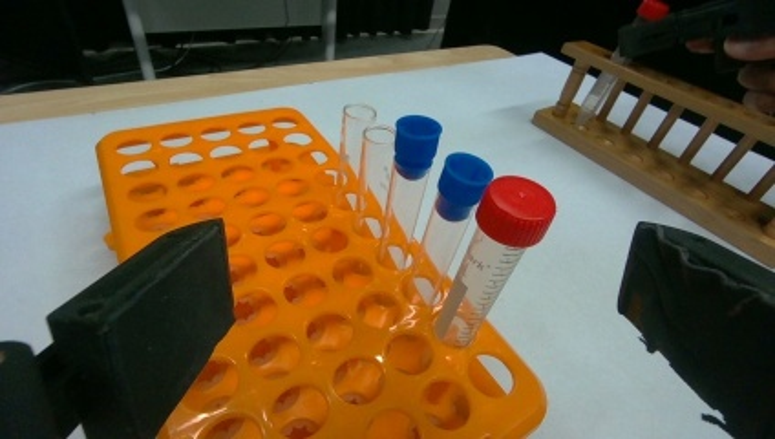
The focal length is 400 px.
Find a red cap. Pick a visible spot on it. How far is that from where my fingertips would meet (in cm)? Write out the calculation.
Where the fingertips would meet: at (421, 246), depth: about 11.4 cm
Red cap: at (514, 211), depth: about 10.8 cm
Ahead = object depth - fingertip depth = 10.8 - 11.4 = -0.6 cm
Right of the fingertips: about 2.5 cm
Down from the fingertips: about -1.0 cm
Total distance = sqrt(ahead^2 + right^2 + down^2) = sqrt((-0.6)^2 + 2.5^2 + (-1.0)^2) = 2.8 cm
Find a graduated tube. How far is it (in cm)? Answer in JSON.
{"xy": [417, 130], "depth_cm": 14.0}
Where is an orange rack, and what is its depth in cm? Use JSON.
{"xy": [331, 366], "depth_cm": 14.4}
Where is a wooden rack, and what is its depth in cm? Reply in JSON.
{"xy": [730, 211], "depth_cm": 32.5}
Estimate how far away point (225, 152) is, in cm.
26.7
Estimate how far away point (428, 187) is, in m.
0.317
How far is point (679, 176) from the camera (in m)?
0.357
